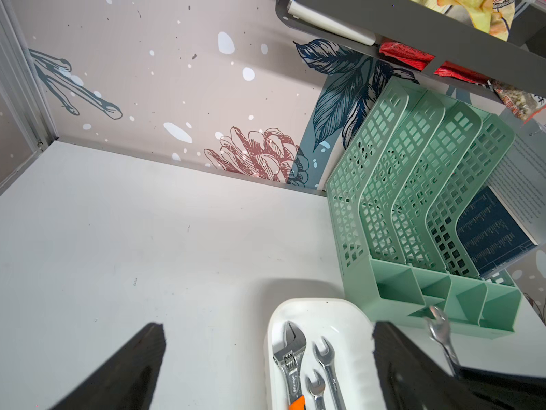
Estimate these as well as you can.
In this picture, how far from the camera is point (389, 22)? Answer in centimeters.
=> From where the picture was taken, point (389, 22) is about 24.6 cm away.
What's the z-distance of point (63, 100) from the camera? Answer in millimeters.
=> The estimated depth of point (63, 100) from the camera is 458 mm.
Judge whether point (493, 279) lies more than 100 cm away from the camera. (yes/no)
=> no
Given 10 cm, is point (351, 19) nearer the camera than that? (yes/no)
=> no
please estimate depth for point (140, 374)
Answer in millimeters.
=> The range from the camera to point (140, 374) is 78 mm.
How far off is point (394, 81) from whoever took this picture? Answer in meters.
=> The distance between the lens and point (394, 81) is 0.421 m.
